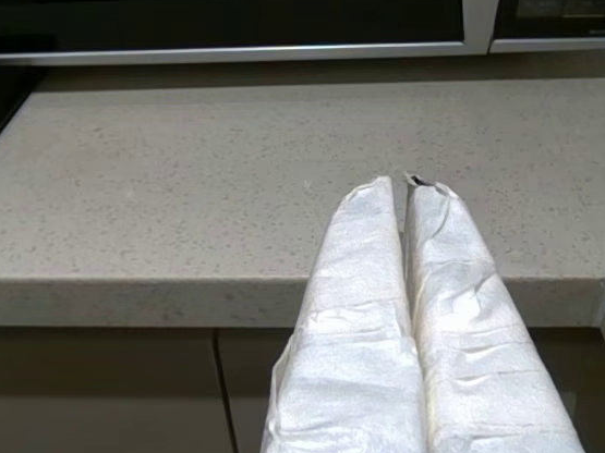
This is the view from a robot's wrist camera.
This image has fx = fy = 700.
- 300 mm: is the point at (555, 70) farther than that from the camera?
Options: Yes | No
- Yes
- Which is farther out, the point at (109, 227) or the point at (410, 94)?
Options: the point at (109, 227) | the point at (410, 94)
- the point at (410, 94)
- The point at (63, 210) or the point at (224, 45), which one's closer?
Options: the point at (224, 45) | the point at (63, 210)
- the point at (63, 210)
